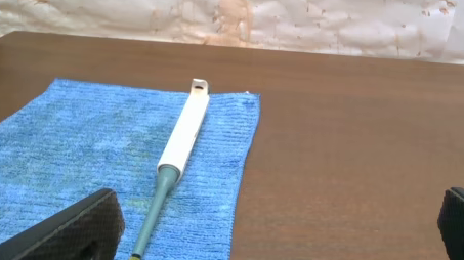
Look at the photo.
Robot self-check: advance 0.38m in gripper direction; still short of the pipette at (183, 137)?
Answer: no
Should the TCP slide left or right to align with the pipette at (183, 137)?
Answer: left
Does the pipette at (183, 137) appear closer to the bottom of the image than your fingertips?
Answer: no
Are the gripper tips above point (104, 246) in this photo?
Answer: yes
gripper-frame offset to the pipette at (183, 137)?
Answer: left 0.111m, down 0.134m, forward 0.220m
